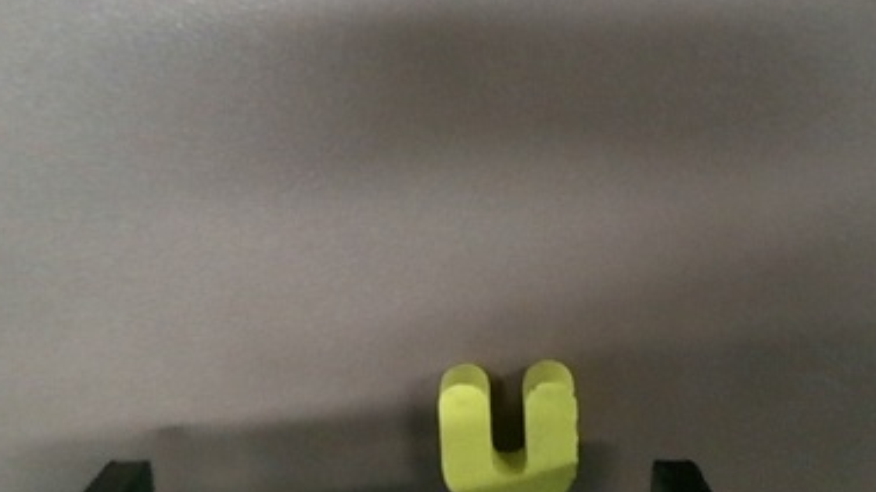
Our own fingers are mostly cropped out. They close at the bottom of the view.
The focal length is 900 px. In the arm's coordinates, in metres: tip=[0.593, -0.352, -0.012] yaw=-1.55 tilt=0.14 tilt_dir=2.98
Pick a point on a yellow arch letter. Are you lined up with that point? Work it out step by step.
Yellow arch letter: pixel (507, 483)
Spot straight below the gripper: (403, 484)
Gap right in the image ≈ 0.019 m
Gap up in the image ≈ 0.007 m
Image right, in the arm's axes = (cos(yaw), sin(yaw)) = (cos(-1.55), sin(-1.55)) = (0.021, -1.000)
Image up, in the arm's axes = (-sin(yaw), cos(yaw)) = (1.000, 0.021)
Move = gap right * image right + gap up * image up = 0.019 * (0.021, -1.000) + 0.007 * (1.000, 0.021) = (0.007, -0.019) m
New position = tip + move = (0.593, -0.352) + (0.007, -0.019) = (0.600, -0.371) m
Distance to move = sqrt(0.007^2 + (-0.019)^2) = 0.02025 m
Lined up (within 0.02 m)? 0.02025 >= 0.02, so no
